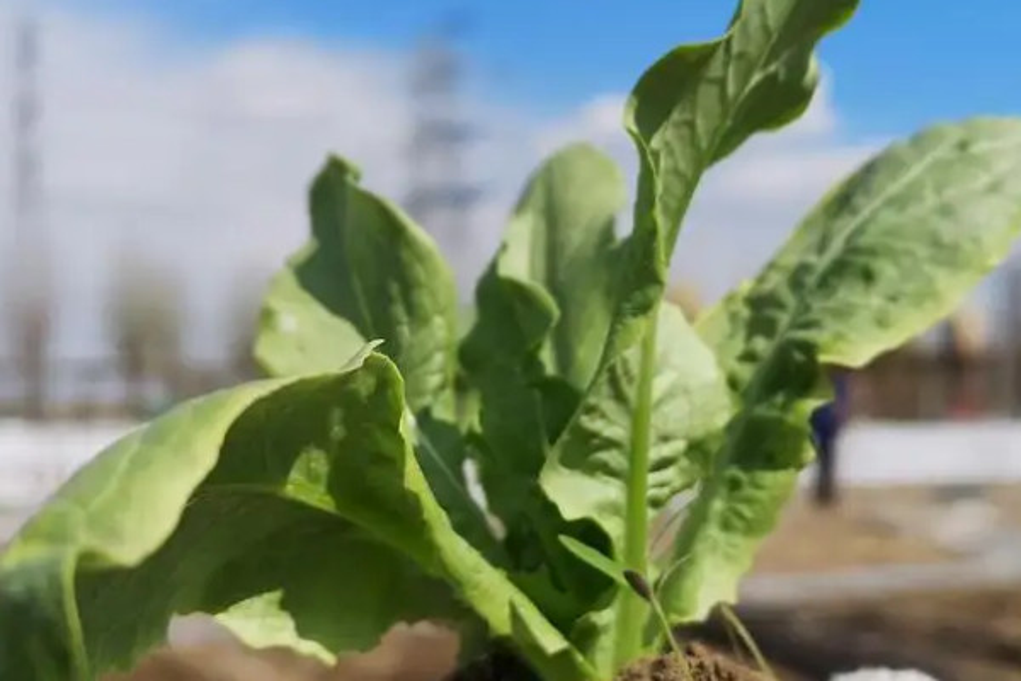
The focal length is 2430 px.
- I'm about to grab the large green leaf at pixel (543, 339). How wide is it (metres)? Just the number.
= 0.030
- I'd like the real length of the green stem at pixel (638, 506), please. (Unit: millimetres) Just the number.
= 76
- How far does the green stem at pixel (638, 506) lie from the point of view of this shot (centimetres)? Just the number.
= 51.6
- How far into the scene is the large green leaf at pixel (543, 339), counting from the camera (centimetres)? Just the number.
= 54.5
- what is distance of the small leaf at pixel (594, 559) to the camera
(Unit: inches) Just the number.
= 19.4
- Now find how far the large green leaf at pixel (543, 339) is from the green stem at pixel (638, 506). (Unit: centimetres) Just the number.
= 5.0
